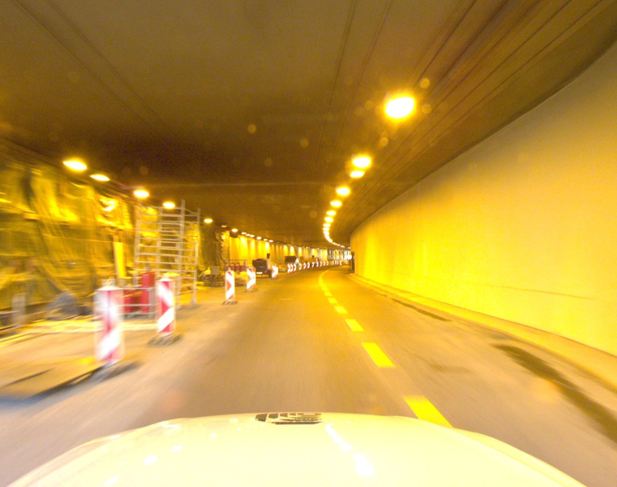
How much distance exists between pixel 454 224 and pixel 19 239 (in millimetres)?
11910

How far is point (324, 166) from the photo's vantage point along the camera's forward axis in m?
13.0

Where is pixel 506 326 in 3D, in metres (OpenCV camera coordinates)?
(4.05, 1.70, 8.63)

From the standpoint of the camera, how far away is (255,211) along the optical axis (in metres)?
24.3

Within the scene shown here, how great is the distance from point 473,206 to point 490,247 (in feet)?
4.60

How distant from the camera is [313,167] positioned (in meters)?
13.2

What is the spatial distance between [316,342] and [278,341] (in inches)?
29.0

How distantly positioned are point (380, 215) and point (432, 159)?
37.7ft

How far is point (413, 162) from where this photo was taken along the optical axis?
12.6m

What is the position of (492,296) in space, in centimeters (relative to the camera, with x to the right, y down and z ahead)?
(442, 129, 1014)

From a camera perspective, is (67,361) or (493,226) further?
(493,226)

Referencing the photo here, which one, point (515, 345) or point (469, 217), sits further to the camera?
point (469, 217)

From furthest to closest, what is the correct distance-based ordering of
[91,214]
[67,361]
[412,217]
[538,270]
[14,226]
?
[412,217]
[91,214]
[14,226]
[538,270]
[67,361]

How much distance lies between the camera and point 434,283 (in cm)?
1439

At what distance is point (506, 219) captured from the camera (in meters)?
9.52

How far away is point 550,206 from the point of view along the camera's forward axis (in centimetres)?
790

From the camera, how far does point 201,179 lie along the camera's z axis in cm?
1443

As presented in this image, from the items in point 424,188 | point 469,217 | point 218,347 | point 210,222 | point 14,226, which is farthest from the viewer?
point 210,222

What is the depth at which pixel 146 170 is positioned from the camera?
508 inches

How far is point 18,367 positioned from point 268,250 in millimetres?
53707

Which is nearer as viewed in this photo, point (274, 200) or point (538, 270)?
point (538, 270)

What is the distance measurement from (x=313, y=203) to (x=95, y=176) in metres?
11.4

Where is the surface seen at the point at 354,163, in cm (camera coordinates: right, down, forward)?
(127, -226, 1189)
